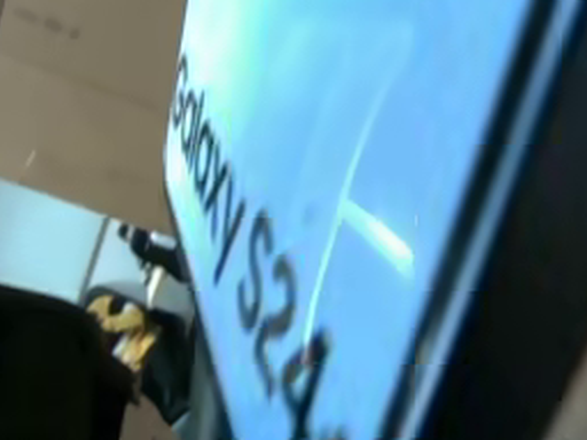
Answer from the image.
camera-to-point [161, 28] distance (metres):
0.87
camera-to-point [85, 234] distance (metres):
4.14
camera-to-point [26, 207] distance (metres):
4.01
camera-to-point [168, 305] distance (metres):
4.07
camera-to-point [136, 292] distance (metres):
4.33
